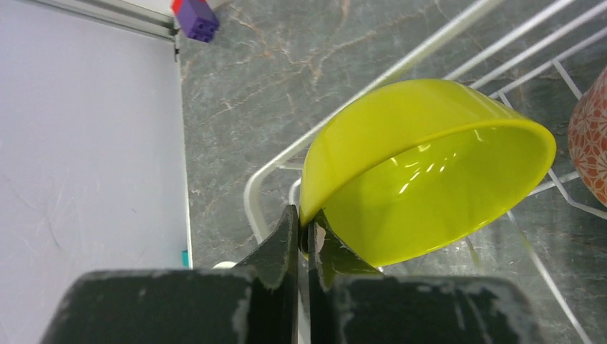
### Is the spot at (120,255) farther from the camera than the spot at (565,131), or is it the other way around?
It would be the spot at (120,255).

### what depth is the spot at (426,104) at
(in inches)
Somewhere near 4.2 inches.

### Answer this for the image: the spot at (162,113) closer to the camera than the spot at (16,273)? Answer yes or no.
no

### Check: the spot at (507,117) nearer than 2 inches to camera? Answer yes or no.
no

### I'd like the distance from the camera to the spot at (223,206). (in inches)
It's 16.1 inches away.

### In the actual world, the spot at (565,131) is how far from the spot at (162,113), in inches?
Approximately 20.2 inches.

